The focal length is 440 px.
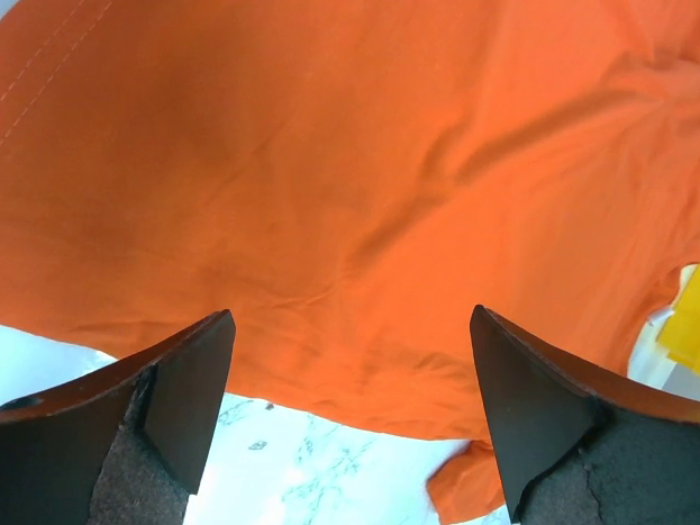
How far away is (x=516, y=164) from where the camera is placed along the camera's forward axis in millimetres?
276

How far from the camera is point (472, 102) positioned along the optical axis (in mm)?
236

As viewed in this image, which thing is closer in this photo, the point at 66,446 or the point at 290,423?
the point at 66,446

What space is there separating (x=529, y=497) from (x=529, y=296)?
26.1cm

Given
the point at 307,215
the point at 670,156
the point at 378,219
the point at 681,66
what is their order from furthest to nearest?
the point at 670,156, the point at 681,66, the point at 378,219, the point at 307,215

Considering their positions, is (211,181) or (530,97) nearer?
(211,181)

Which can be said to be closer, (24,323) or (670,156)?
(24,323)

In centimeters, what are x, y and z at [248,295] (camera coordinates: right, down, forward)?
(-4.6, 1.5, 20.2)

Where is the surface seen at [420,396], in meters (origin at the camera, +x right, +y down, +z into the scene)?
(0.049, 0.092, 0.301)

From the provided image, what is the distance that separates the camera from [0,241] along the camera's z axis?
0.14 metres

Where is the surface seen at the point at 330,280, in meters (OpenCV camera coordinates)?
(-0.010, 0.009, 0.224)

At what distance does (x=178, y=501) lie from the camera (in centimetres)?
10.2

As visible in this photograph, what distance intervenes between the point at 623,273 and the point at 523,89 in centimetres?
26.2

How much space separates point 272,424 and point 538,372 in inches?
7.10

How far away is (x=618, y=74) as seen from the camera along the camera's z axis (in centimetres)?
30.7

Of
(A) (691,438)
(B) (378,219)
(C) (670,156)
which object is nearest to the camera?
(A) (691,438)

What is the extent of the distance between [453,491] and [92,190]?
0.35 m

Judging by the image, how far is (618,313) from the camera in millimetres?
438

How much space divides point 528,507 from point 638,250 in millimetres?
416

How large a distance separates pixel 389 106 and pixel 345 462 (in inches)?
8.74

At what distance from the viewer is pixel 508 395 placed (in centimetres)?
11.2

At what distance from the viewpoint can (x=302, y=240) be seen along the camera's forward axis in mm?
207

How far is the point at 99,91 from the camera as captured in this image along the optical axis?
0.14 metres
